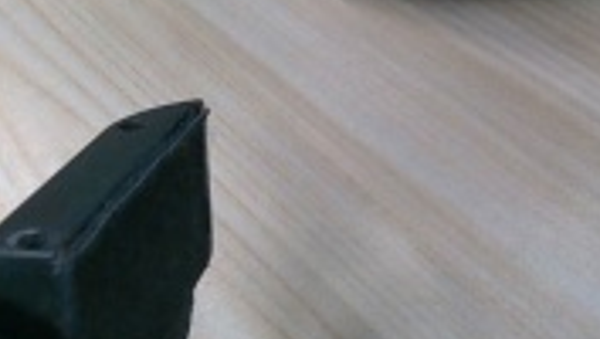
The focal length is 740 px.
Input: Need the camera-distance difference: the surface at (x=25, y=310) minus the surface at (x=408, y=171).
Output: around -62 mm
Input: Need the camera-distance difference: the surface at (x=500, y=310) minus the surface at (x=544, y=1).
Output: around -26 mm
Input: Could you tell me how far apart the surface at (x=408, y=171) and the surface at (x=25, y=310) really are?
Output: around 76 mm
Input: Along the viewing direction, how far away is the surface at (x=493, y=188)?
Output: around 124 mm
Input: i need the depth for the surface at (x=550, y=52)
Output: around 134 mm
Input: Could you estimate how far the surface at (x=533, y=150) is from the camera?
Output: around 125 mm
